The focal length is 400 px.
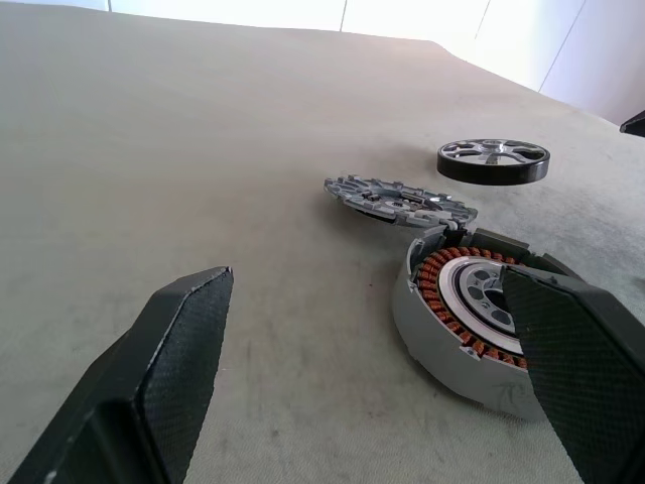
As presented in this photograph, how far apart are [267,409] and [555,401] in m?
0.079

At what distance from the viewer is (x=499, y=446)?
0.404 ft

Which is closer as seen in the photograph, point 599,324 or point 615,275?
point 599,324

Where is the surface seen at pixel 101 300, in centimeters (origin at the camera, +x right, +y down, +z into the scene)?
(-8.0, 2.0, 14.4)

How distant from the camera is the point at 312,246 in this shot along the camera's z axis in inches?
7.44

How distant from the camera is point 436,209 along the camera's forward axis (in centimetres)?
21.6

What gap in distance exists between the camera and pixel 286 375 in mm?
133

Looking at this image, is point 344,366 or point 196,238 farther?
point 196,238

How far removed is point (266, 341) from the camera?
143mm

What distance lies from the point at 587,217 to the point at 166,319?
0.290 m

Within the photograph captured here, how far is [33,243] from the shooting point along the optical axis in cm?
16.1

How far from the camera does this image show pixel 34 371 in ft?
0.389

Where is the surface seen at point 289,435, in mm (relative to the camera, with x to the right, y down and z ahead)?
(-10, 55, 116)

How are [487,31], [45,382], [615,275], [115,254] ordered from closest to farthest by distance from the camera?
[45,382], [115,254], [615,275], [487,31]

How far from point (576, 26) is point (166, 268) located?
166.1 centimetres

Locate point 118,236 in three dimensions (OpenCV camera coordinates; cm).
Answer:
(-8.9, -0.4, 17.2)

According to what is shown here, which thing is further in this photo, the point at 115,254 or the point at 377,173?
the point at 377,173

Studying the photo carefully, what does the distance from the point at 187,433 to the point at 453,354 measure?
8.7cm

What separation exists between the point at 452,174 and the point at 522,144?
66 millimetres

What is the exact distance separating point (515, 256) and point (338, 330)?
0.090 m

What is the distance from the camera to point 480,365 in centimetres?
12.3

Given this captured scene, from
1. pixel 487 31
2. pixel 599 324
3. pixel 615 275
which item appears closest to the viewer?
pixel 599 324

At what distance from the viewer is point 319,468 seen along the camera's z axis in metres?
0.109
